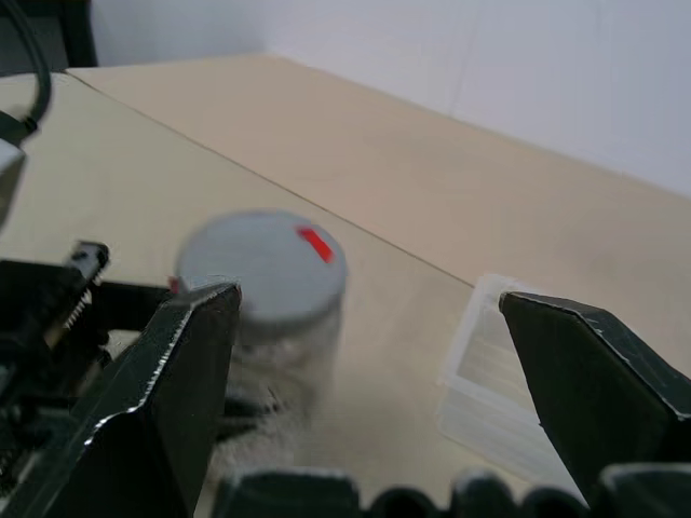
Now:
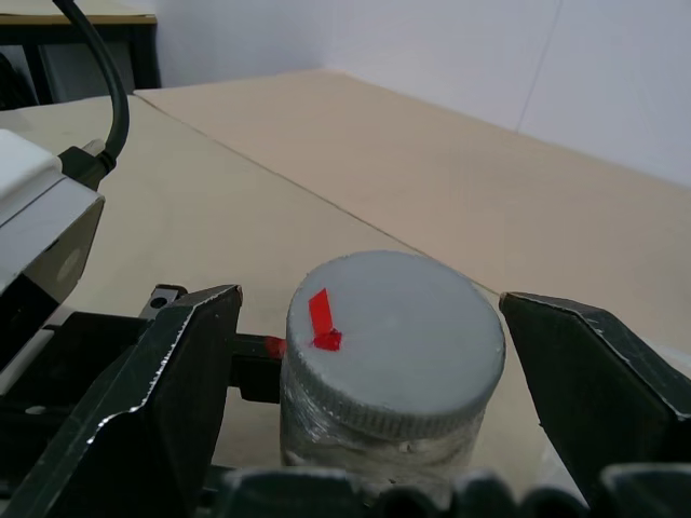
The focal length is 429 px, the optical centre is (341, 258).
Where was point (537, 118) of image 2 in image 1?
[469, 104]
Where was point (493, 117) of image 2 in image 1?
[430, 103]
